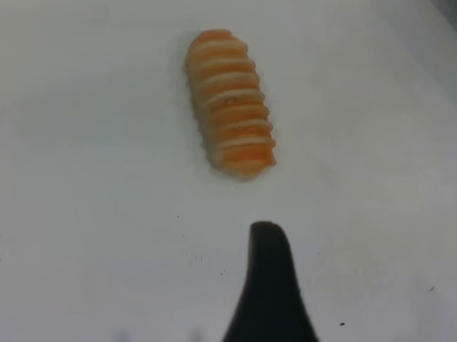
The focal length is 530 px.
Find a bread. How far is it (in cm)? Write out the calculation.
Location: (231, 101)
Opposite edges: (194, 115), (263, 94)
Span in pixels = sqrt((263 - 194)^2 + (115 - 94)^2) = 72 px
Actual span ≈ 6.8 cm
Depth = focal length * actual span / span in pixels = 530 * 6.8 / 72 = 50.1 cm
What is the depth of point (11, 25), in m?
0.525
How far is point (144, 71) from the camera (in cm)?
51.9
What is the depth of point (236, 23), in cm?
54.9
